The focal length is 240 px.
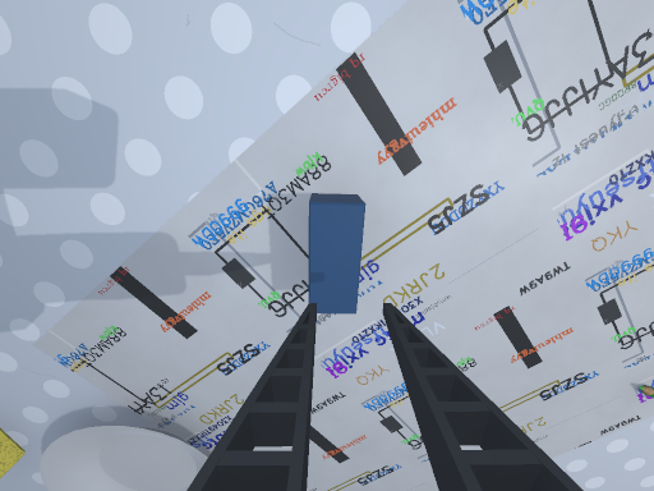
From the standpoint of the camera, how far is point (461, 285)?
7.43 inches

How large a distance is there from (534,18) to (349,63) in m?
0.103

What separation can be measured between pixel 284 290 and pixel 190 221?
8.2cm

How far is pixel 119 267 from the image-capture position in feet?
0.589

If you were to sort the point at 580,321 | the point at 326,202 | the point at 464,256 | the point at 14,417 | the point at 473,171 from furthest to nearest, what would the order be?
the point at 14,417, the point at 580,321, the point at 464,256, the point at 473,171, the point at 326,202

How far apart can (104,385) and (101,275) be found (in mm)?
115

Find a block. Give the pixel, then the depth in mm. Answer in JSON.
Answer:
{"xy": [335, 251], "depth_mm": 139}

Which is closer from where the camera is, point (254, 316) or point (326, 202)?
point (326, 202)

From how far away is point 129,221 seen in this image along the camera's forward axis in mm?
168

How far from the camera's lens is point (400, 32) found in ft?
0.438

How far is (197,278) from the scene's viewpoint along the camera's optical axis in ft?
0.601

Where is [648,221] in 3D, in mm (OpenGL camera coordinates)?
(229, 17, -173)

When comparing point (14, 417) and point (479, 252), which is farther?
point (14, 417)

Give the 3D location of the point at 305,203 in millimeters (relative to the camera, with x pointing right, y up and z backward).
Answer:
(-14, 28, -165)

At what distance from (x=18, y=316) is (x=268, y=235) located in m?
0.215

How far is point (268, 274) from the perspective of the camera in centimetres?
18.3

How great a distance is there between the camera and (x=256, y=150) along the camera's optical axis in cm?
15.3

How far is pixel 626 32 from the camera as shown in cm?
13.5

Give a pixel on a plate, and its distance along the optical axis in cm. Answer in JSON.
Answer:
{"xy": [120, 460], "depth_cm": 24.9}
